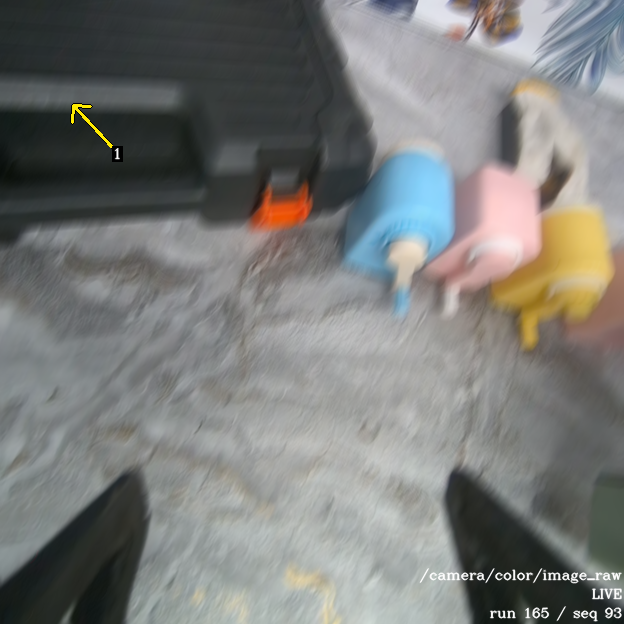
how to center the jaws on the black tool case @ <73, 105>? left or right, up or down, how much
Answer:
Jog 4.9 inches to the left and 3.4 inches up.
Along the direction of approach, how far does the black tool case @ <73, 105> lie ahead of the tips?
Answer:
Still 6.2 inches.
